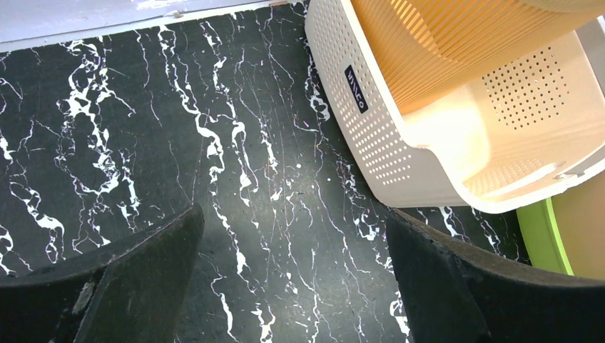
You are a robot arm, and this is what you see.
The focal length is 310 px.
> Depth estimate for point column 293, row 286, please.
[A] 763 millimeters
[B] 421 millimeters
B
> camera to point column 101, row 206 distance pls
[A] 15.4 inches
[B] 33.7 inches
A
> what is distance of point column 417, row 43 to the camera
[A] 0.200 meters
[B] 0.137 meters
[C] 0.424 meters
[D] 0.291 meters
D
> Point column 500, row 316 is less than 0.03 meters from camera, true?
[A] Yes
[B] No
B
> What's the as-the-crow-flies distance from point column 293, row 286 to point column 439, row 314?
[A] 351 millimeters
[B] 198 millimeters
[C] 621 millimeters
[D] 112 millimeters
A
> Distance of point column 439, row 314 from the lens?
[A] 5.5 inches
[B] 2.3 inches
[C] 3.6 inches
C
